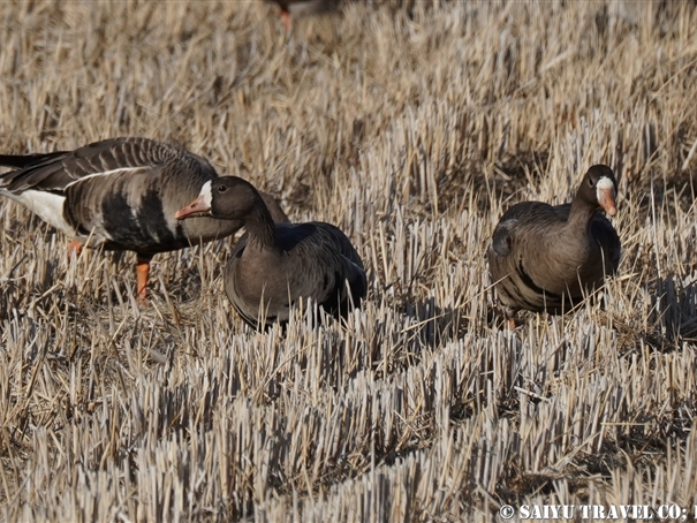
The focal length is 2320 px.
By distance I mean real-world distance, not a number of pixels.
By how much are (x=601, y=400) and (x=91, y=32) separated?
43.9 feet

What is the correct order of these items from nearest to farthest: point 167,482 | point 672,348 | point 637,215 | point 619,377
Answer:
point 167,482, point 619,377, point 672,348, point 637,215

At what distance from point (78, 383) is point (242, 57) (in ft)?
40.3

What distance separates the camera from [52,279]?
1342 cm

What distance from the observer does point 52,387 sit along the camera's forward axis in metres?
10.2

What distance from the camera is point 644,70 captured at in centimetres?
1854

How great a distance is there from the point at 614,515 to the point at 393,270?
576cm

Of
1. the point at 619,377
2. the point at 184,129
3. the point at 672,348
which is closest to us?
the point at 619,377

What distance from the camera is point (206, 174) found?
556 inches

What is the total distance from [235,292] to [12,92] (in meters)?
7.95

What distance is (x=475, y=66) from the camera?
19.4 m

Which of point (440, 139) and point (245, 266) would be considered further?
point (440, 139)

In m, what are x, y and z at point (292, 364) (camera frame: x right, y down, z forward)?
(-0.25, 0.46, 10.46)

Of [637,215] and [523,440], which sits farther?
[637,215]

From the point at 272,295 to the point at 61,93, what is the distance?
25.6 ft

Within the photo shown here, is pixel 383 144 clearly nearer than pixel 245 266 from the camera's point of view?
No

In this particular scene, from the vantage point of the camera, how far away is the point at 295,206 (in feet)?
52.5

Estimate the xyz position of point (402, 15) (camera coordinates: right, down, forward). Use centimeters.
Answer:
(55, -250, 2364)

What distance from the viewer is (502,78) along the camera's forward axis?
62.1 feet

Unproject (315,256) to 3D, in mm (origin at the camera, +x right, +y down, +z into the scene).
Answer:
(-168, -26, 11695)

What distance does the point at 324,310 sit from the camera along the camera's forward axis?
11.8m

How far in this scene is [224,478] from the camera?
8218 millimetres

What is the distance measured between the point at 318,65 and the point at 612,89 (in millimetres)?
4832
